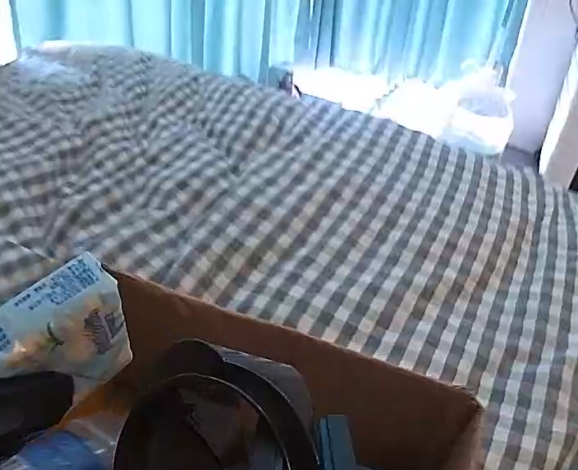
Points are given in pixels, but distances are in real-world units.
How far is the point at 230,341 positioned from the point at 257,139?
1.090ft

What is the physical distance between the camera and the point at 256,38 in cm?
176.9

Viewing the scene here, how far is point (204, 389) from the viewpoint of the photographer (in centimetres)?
10.9

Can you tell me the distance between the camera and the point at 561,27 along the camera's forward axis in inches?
67.78

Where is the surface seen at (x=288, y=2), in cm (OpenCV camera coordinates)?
(-0.6, -96.4, 194.4)

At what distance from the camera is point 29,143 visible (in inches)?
17.47

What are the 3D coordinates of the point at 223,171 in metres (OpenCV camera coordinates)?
(-0.063, -0.062, 0.487)

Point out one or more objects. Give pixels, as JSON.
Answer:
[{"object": "black round container", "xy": [210, 444]}]

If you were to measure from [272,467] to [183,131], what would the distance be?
49.3cm

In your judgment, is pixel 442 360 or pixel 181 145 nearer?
pixel 442 360

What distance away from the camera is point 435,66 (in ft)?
7.099

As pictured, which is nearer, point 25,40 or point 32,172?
point 32,172

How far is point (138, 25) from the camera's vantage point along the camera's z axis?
1.226 meters

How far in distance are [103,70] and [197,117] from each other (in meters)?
0.184

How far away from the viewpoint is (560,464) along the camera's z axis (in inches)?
10.03

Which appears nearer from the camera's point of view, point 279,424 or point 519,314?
point 279,424

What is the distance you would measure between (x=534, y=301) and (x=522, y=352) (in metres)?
0.054

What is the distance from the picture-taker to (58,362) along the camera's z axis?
0.442 feet
